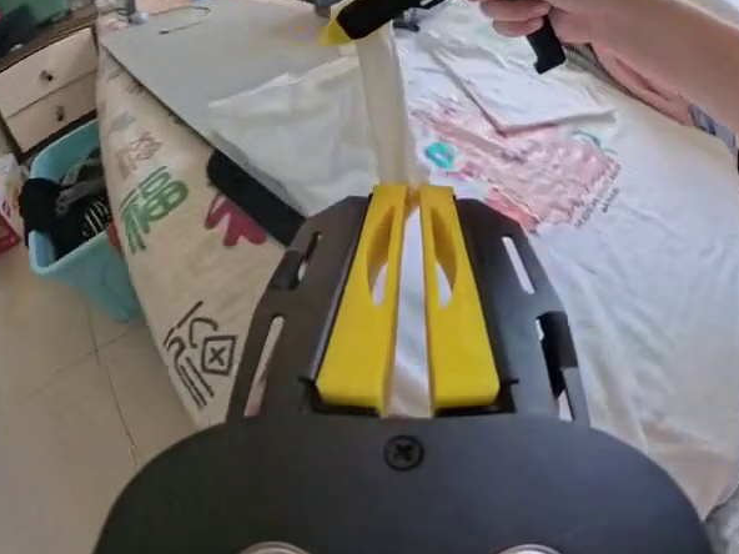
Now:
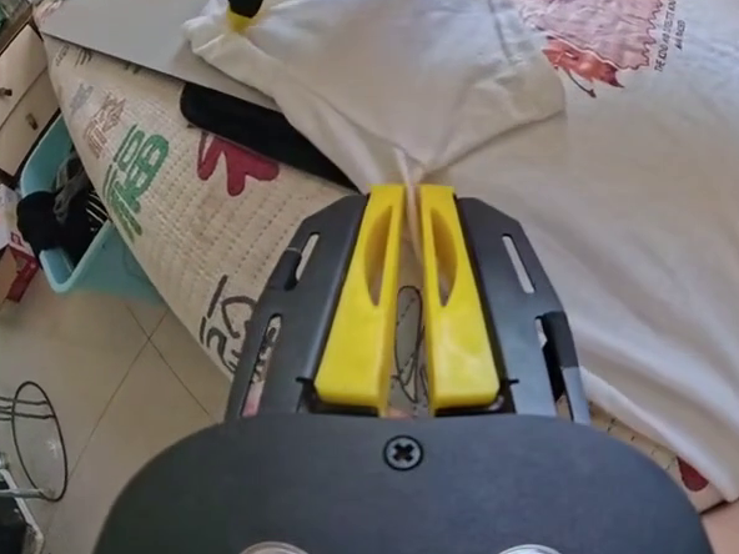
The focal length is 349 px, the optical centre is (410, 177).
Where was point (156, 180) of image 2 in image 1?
[170, 215]
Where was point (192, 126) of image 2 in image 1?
[211, 185]
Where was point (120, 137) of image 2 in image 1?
[149, 171]
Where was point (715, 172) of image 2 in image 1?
[601, 315]
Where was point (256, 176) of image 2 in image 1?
[248, 238]
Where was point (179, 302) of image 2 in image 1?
[157, 312]
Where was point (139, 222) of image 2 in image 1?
[144, 241]
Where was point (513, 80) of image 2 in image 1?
hidden
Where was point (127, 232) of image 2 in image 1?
[130, 246]
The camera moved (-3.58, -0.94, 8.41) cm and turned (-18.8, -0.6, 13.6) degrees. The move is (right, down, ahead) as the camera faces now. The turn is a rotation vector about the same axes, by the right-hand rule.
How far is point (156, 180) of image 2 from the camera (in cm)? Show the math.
In image 1: (170, 215)
Lens distortion: too large to triangulate
Depth ≈ 27.0 cm
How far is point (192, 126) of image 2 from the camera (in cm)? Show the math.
In image 1: (211, 185)
Lens distortion: too large to triangulate
Depth ≈ 29.1 cm
